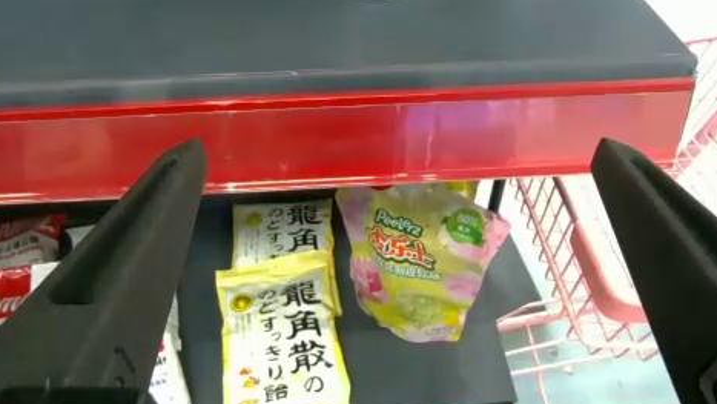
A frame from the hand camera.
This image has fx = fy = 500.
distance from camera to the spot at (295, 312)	576 millimeters
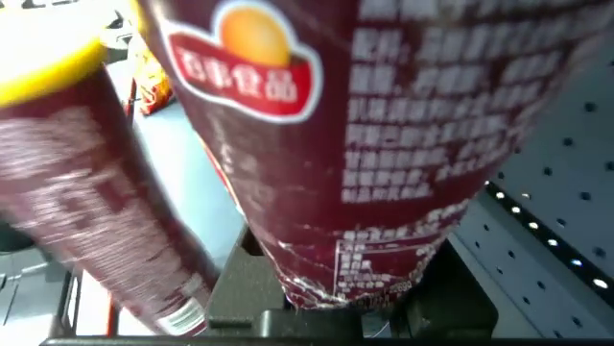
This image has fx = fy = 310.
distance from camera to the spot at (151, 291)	175 millimeters
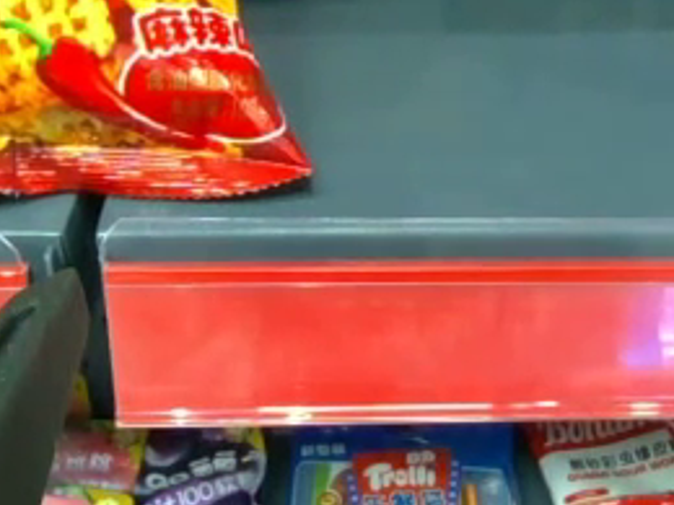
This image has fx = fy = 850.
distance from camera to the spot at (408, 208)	245 millimeters
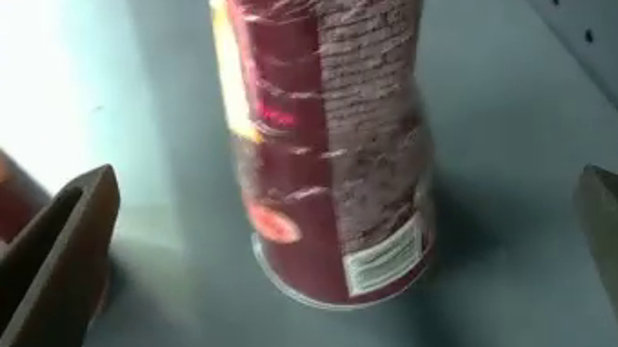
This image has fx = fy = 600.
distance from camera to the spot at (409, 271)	189 millimeters
